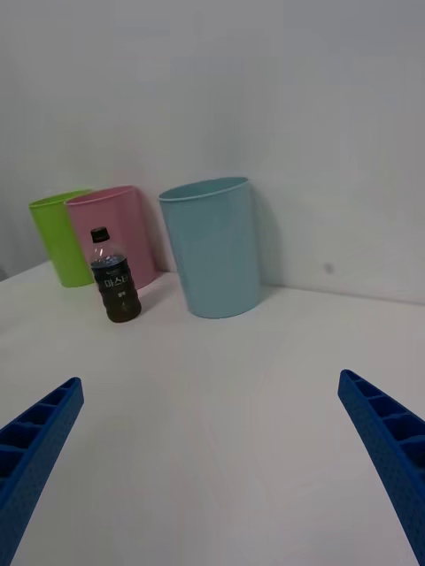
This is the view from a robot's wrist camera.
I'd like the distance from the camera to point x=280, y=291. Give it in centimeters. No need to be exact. 65 centimeters.
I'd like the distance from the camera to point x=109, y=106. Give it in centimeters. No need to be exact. 71 centimeters.
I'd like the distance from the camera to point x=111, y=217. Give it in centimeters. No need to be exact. 68 centimeters.
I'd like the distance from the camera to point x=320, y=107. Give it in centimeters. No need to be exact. 48 centimeters.
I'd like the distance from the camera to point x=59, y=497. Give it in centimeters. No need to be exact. 34 centimeters.
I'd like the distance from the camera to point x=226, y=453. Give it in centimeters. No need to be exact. 35 centimeters.
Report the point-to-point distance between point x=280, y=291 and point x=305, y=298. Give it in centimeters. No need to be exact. 6 centimeters.
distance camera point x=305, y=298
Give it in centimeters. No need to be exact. 60 centimeters.
